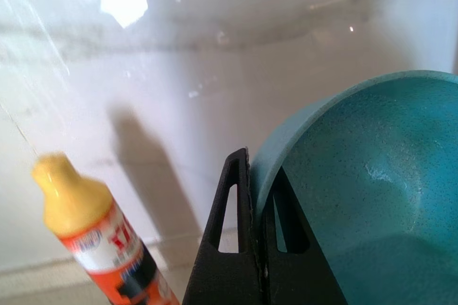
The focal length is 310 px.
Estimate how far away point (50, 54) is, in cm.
29.9
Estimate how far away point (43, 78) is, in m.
0.312
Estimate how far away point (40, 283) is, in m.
0.457
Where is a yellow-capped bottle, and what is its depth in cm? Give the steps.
Pixel: (105, 246)
Opposite edges: (80, 264), (131, 226)
Span in pixels = √((131 - 80)² + (264 - 226)²) = 64 px
Physical span ≈ 5.2 cm
Depth = focal length × physical span / span in pixels = 310 × 5.2 / 64 = 25.2 cm
